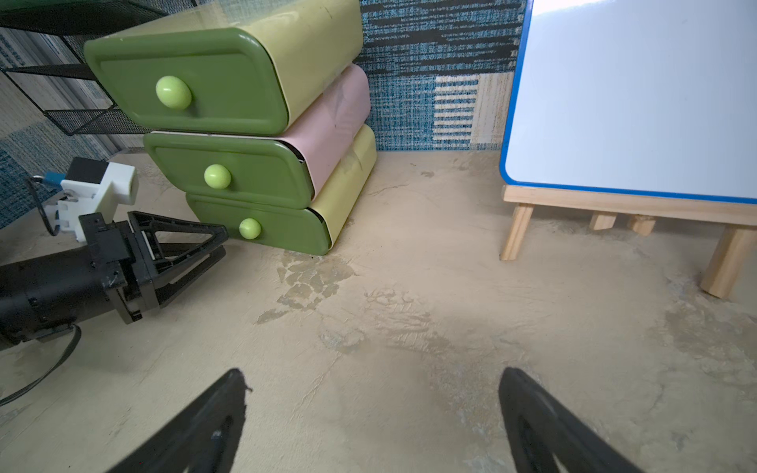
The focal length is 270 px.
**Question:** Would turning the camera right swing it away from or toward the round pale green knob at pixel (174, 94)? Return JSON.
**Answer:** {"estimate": "away from"}

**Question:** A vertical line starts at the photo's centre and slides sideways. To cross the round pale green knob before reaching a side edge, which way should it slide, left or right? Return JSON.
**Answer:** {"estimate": "left"}

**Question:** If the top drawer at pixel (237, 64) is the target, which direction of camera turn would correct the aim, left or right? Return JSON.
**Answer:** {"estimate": "left"}

